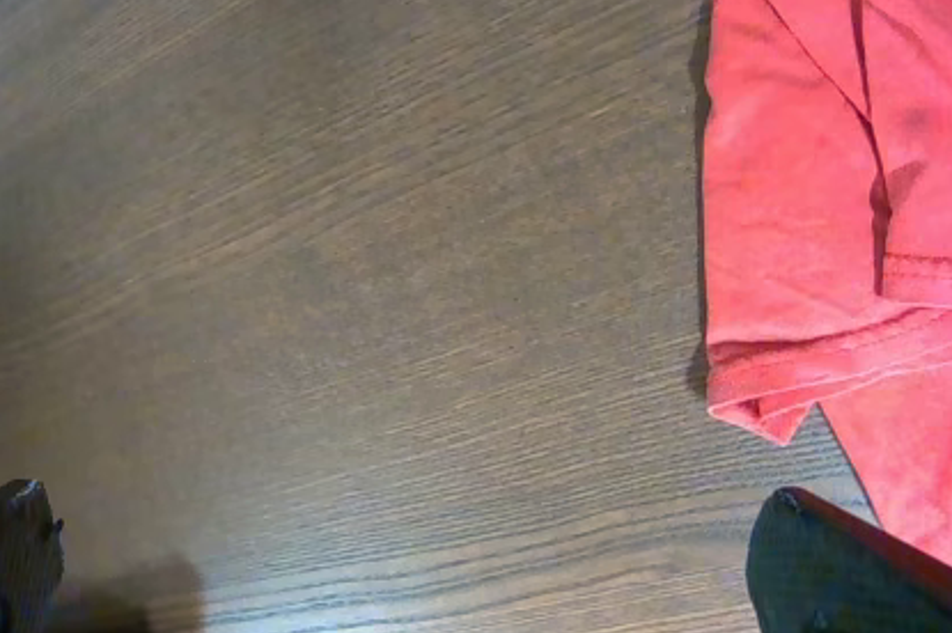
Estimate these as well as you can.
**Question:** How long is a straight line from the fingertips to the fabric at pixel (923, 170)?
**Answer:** 0.218 meters.

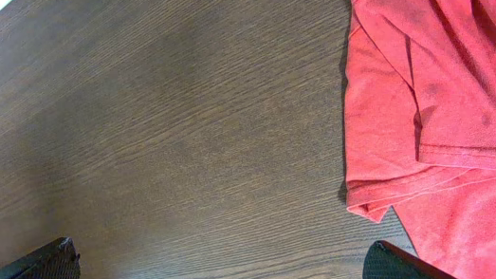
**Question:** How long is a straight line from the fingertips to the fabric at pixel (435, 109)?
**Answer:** 0.218 meters.

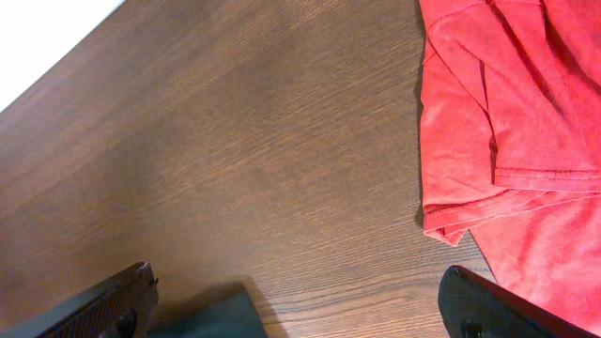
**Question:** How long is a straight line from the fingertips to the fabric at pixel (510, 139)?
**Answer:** 0.216 meters.

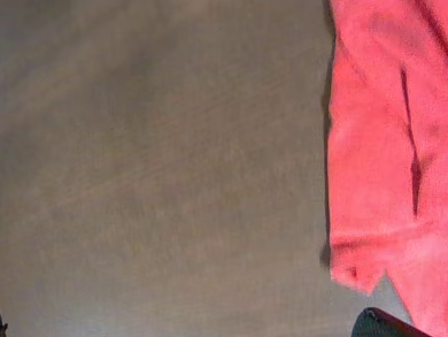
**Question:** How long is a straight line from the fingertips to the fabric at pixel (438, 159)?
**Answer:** 0.218 meters.

